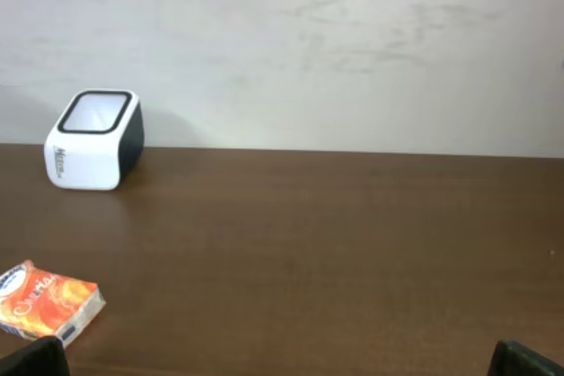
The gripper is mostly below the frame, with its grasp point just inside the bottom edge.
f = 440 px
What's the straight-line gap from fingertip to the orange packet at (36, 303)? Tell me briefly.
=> Approximately 10.9 in.
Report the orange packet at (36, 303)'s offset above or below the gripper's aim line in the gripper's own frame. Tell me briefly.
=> It's 4.9 in down.
